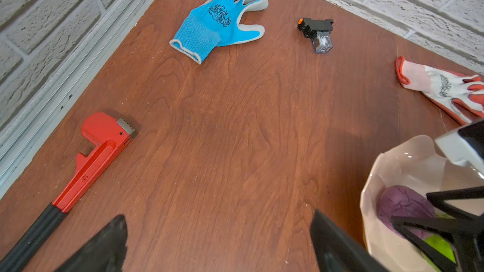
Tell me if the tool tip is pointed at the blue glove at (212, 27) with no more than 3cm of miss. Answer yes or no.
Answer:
no
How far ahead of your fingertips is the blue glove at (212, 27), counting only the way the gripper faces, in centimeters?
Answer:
31.3cm
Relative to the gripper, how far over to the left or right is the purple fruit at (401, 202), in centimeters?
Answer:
23.9cm right
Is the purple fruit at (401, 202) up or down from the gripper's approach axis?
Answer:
down
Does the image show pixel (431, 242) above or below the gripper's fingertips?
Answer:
below
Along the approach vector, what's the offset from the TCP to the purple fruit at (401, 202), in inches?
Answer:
4.3in
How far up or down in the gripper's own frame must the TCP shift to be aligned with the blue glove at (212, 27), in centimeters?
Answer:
6.1cm up
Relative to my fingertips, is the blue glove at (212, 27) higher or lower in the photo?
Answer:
higher
